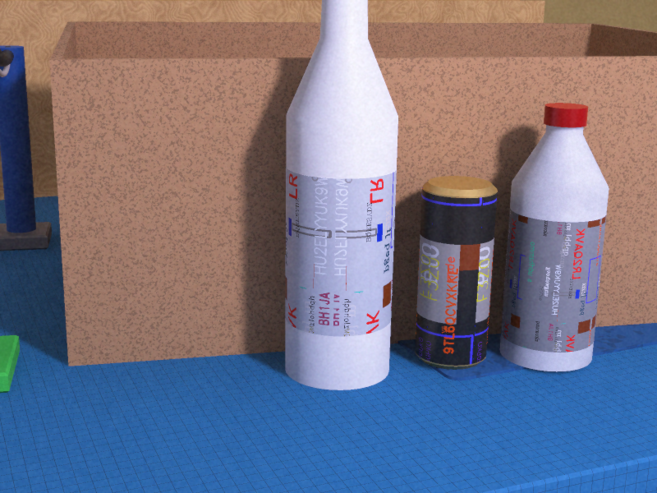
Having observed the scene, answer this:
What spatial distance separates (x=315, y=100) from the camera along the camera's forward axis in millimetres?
639

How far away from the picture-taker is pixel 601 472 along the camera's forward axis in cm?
58.5

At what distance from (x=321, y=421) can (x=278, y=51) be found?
55.1cm

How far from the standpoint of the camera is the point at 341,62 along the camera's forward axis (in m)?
0.637

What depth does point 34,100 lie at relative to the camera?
1.227 meters

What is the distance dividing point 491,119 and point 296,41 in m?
0.400

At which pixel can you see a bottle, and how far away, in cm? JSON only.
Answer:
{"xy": [554, 248], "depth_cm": 69.0}

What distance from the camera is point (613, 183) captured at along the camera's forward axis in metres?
0.772

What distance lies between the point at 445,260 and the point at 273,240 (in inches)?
5.02

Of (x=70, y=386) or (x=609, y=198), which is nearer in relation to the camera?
(x=70, y=386)

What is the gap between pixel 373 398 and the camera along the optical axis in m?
0.673

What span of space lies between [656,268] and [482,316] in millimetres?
185

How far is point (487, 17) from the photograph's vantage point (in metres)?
1.441

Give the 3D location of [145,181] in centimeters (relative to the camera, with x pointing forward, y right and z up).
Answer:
(69.1, -12.8, 4.6)

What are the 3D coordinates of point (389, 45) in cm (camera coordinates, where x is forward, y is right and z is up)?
(110.3, 6.9, 22.5)

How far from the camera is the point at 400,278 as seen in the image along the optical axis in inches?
29.69

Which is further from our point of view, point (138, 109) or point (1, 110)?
point (1, 110)

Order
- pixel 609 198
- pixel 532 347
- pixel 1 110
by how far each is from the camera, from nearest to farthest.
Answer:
pixel 532 347
pixel 609 198
pixel 1 110
